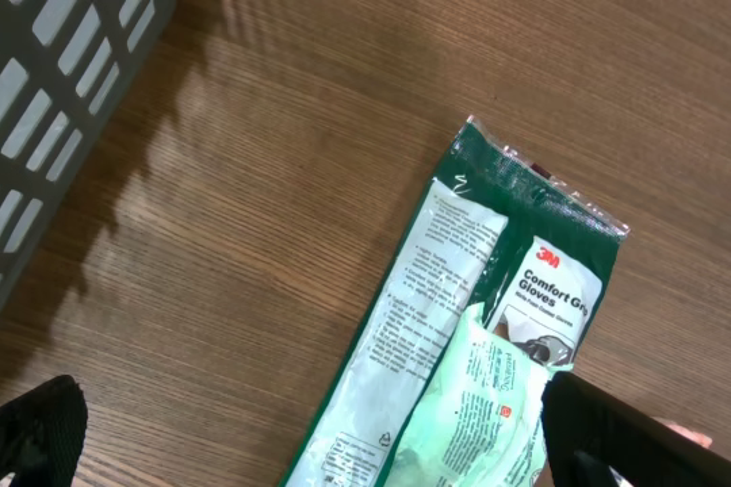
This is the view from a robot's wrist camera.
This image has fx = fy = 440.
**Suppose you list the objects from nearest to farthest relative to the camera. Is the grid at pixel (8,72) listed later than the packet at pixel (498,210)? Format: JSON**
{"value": "no"}

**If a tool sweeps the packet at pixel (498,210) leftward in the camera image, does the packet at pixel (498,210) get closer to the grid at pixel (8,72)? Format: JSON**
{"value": "yes"}

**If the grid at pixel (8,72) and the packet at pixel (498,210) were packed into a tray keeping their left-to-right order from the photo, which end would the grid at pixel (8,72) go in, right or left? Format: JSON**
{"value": "left"}

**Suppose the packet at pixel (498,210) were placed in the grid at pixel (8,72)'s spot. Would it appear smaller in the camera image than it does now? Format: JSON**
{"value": "no"}

